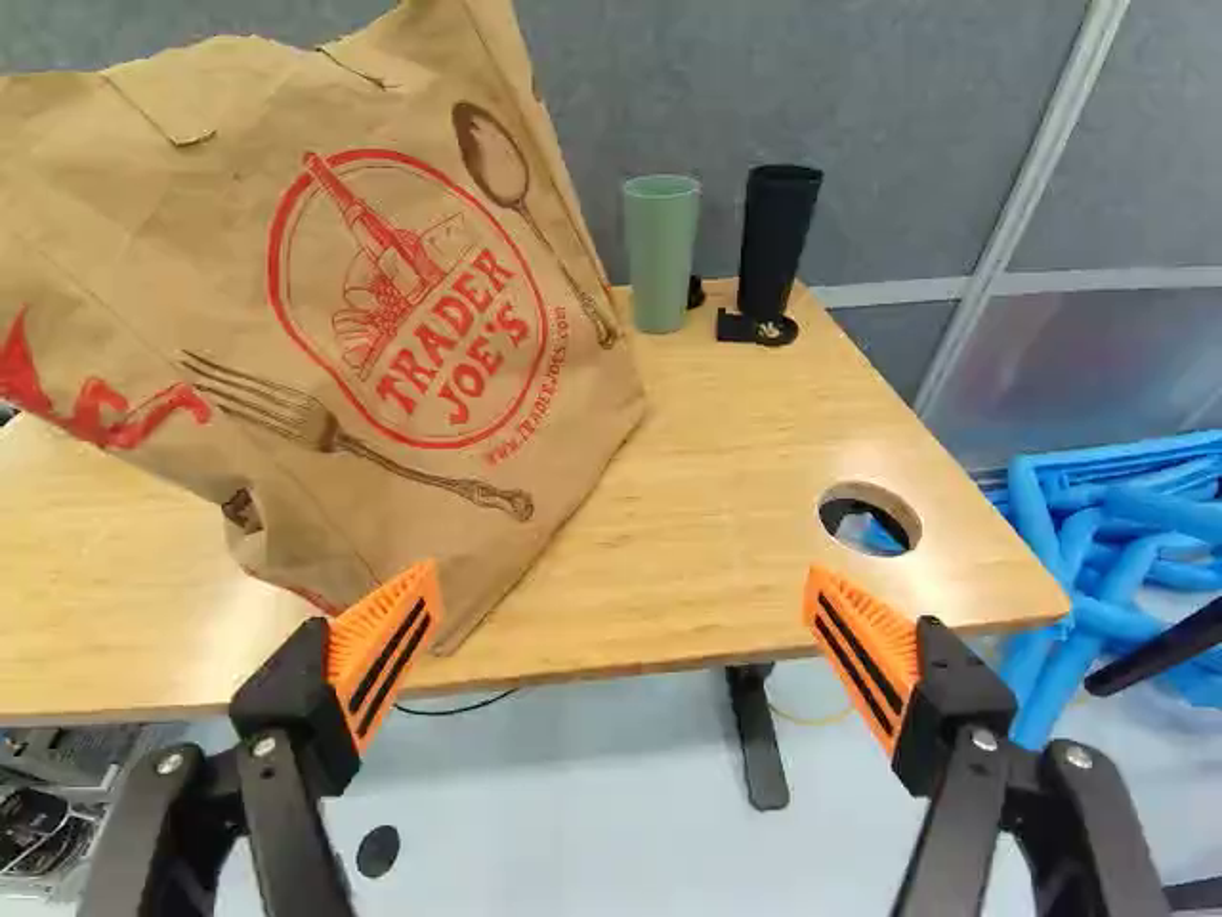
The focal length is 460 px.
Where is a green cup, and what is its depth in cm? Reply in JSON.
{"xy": [659, 201], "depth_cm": 52.5}
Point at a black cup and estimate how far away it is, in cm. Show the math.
Pixel: (783, 191)
Endpoints: (744, 233), (803, 250)
Size in the image = √((803 − 744)² + (250 − 233)²) = 61 px
True size ≈ 8.0 cm
Distance = focal length × true size / size in the image = 460 × 8.0 / 61 = 60.3 cm
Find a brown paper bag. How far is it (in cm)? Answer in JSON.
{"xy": [302, 287], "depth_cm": 23.8}
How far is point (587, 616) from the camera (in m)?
0.327
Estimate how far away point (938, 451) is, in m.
0.440
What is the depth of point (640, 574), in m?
0.350
